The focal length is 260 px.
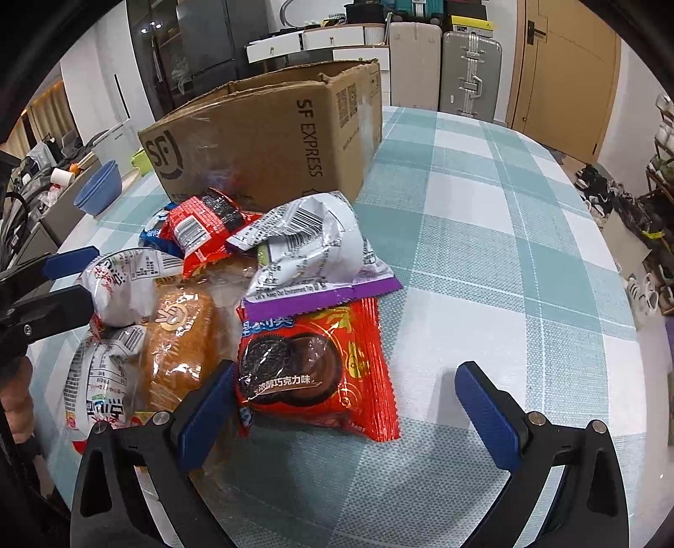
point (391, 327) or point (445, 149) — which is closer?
point (391, 327)

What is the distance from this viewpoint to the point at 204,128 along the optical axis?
136mm

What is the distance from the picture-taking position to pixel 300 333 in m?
0.10

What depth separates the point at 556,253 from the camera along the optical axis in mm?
159

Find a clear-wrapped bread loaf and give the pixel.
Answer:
(181, 337)

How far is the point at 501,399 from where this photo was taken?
73mm

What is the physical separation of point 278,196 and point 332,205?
0.259 ft

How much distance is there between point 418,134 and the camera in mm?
296

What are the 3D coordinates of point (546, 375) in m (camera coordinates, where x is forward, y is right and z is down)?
(0.108, 0.111, 0.047)

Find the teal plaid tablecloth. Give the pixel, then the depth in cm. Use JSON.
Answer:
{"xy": [485, 236], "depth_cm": 17.2}

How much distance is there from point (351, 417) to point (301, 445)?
1.31 inches

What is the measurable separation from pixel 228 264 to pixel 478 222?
7.18 inches

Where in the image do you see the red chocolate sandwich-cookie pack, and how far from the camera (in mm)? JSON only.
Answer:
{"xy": [324, 375], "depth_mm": 91}

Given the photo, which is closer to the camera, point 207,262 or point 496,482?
point 496,482

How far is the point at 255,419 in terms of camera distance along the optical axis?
110 mm

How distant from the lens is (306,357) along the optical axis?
95 mm

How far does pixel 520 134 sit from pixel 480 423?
0.50 meters

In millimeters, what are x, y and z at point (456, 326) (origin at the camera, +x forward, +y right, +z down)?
(133, 60, 19)

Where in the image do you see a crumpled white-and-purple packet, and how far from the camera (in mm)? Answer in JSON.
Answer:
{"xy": [312, 249], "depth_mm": 109}

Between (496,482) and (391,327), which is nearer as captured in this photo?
(496,482)

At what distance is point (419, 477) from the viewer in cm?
8.9
